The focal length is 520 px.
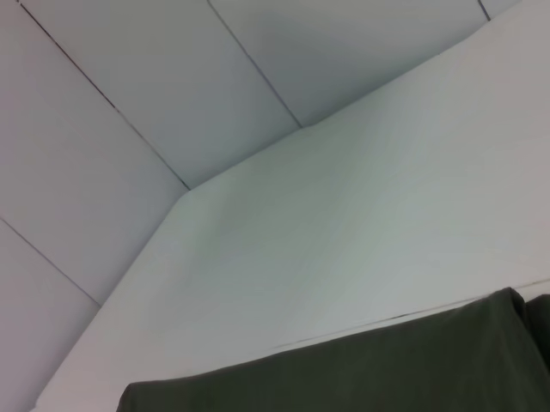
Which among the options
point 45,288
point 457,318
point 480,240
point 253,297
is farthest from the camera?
point 45,288

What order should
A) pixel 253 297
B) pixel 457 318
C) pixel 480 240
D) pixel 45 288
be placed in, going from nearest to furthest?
pixel 457 318
pixel 480 240
pixel 253 297
pixel 45 288

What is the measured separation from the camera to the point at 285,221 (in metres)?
0.771

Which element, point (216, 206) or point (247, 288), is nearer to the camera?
point (247, 288)

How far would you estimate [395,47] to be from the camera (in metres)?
0.906

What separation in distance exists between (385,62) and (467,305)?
0.620 meters

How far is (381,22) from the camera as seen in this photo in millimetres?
890

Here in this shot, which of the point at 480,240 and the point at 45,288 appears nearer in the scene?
the point at 480,240

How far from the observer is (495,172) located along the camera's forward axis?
52.7 centimetres

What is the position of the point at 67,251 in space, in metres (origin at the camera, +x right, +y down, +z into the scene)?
(-0.421, 0.086, 1.041)

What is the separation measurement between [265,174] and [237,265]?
0.923ft

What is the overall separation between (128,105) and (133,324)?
561 millimetres

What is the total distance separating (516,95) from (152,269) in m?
0.698

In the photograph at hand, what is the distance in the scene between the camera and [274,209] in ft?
2.735

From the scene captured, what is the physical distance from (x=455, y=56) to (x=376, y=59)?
146 mm

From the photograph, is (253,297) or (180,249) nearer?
(253,297)

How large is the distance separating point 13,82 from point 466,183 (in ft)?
2.978

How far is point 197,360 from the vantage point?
627mm

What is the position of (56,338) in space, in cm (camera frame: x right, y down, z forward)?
(-41.5, 24.2, 97.6)

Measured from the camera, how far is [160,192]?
126.3 cm

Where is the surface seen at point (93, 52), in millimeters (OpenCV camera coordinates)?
(-403, -337, 1135)

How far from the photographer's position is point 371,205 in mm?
638

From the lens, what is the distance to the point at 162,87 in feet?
3.718
